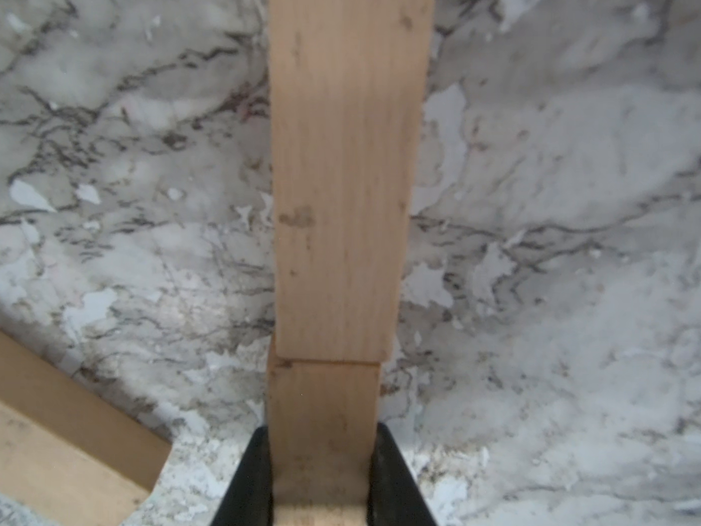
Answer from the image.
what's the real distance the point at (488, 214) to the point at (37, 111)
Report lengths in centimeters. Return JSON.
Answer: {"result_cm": 9.8}
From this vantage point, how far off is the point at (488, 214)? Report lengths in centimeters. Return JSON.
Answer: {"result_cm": 7.8}
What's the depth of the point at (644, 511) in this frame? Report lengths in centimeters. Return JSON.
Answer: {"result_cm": 11.9}
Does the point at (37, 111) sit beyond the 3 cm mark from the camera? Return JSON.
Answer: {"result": true}
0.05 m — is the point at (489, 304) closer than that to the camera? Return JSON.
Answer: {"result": false}
